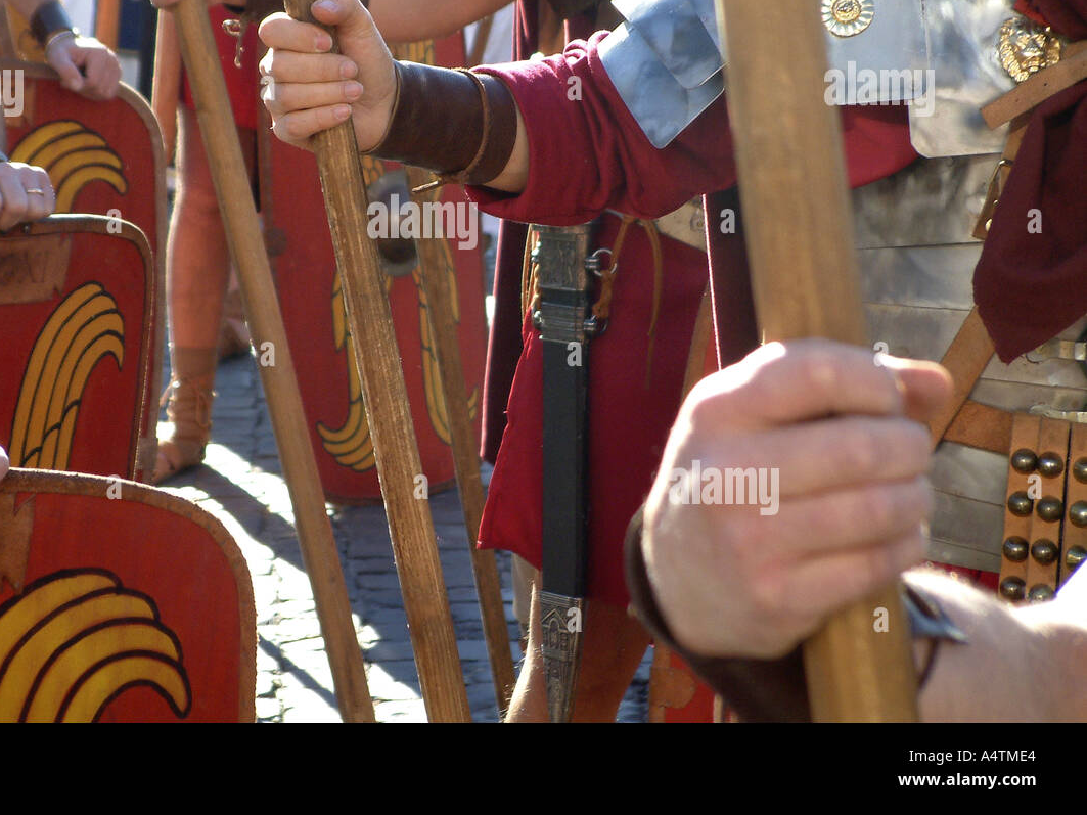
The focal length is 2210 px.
Along the camera's viewing axis, the maroon tunic sleeve located at (626, 156) is five feet out.
Given the metal shoulder plate located at (865, 13) and the red tunic located at (618, 368), the farther one from the lens is the red tunic.
